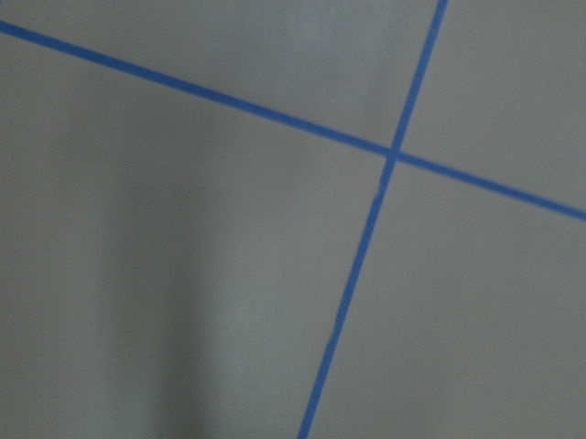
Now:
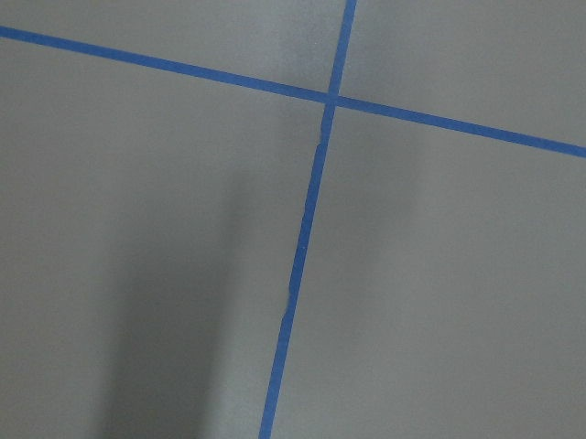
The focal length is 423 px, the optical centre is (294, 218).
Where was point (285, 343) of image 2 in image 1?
[328, 365]
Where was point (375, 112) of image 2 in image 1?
[430, 168]
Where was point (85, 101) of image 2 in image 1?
[164, 132]
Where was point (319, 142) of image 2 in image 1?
[376, 191]
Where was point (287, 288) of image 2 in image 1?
[335, 319]
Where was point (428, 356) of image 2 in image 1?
[445, 383]
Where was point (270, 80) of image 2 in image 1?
[339, 128]
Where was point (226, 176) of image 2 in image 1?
[290, 215]
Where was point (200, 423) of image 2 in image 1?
[250, 424]
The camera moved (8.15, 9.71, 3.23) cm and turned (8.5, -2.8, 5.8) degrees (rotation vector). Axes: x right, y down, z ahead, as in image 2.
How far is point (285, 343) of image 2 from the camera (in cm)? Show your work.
Match in image 1: (328, 365)
Lens distortion: small
Corrected for the turn = (328, 365) rotated by (-8.5, 2.8, -5.8) degrees = (371, 435)
Parallax in y = 435 - 343 = 92 px
Pixels from centre = 435 - 218 = 217 px
Depth = (focal length · move down - pixels from centre · move ahead) / parallax = (423 · 9.71 - 217 · 3.23) / 92 = (4107.33 - 700.91) / 92 = 3406.42 / 92 = 37.0 cm
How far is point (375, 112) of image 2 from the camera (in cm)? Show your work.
Match in image 1: (430, 168)
Lens distortion: small
Corrected for the turn = (430, 168) rotated by (-8.5, 2.8, -5.8) degrees = (449, 216)
Parallax in y = 216 - 112 = 104 px
Pixels from centre = 216 - 218 = -2 px
Depth = (focal length · move down - pixels from centre · move ahead) / parallax = (423 · 9.71 - (-2) · 3.23) / 104 = (4107.33 - (-6.46)) / 104 = 4113.79 / 104 = 39.6 cm
